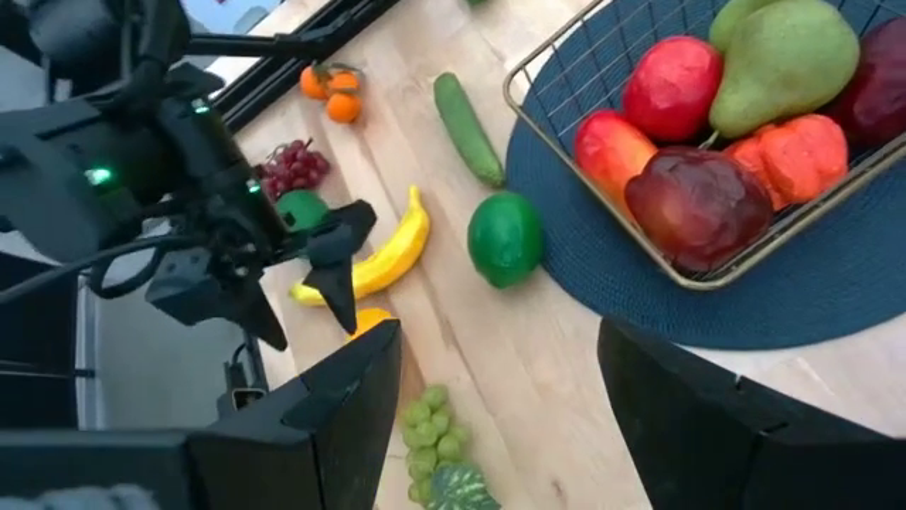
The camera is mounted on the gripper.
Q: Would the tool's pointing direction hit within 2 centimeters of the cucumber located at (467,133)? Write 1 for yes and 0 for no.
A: 1
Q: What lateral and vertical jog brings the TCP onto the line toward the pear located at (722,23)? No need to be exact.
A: Shift it 21 centimeters to the right and 10 centimeters up.
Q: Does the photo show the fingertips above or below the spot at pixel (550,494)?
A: The fingertips appear above the spot at pixel (550,494) in the photo.
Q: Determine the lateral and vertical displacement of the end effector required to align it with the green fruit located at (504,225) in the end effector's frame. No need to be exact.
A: To center the green fruit located at (504,225) on the tool axis, the gripper moves 3 centimeters to the right and 6 centimeters down.
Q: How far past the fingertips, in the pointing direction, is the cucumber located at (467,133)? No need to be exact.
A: The cucumber located at (467,133) is 39 centimeters ahead.
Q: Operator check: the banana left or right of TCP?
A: I'd say left.
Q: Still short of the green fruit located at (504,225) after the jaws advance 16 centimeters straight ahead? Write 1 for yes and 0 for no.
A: 1
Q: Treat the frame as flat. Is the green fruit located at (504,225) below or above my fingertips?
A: The green fruit located at (504,225) appears above the fingertips in the frame.
